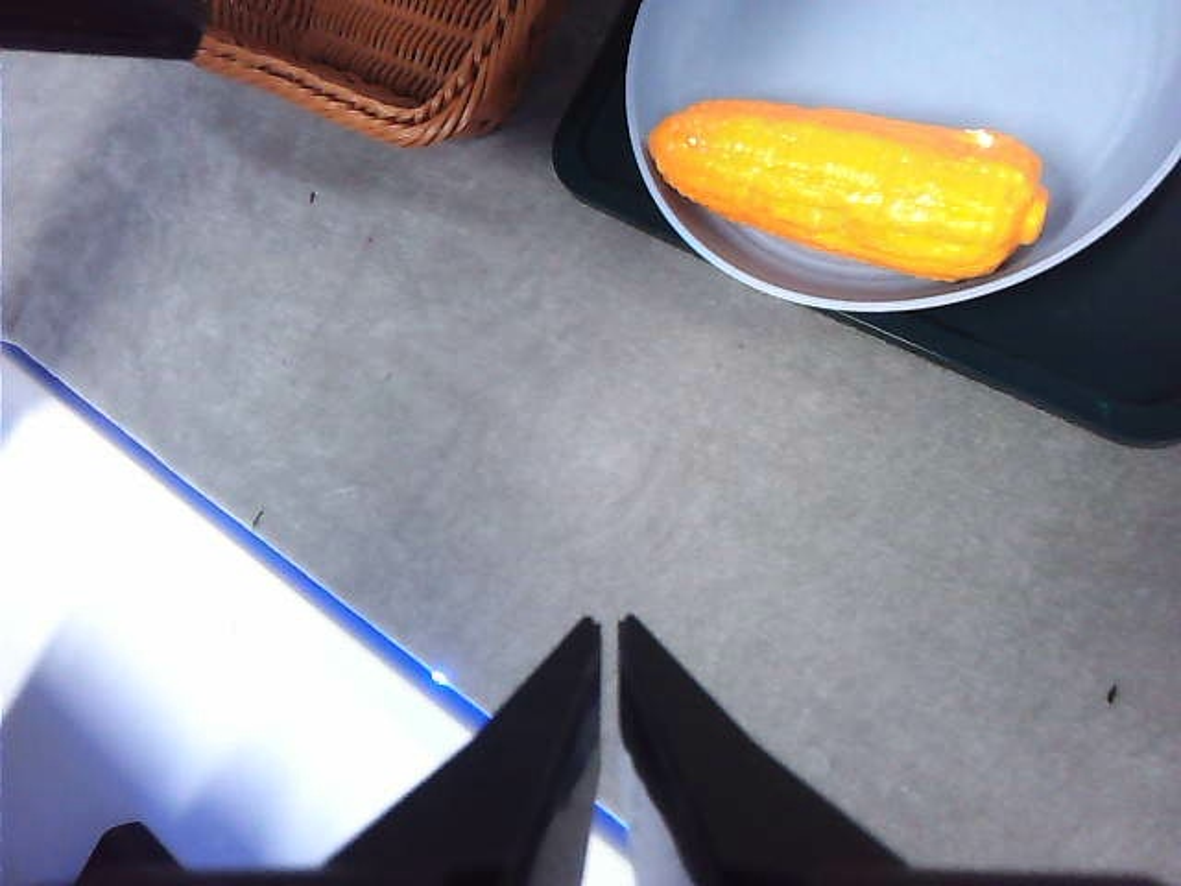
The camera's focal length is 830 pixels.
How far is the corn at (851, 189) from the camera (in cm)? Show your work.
Actual span ≈ 13.1 cm
Edge pixels: (656, 162), (1044, 216)
Span in the image = √((1044 - 656)² + (216 - 162)²) = 392 px
Distance = focal length · actual span / span in the image = 830 · 13.1 / 392 = 27.7 cm
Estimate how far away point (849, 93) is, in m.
0.32
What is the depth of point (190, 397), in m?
0.42
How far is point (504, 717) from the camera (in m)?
0.09
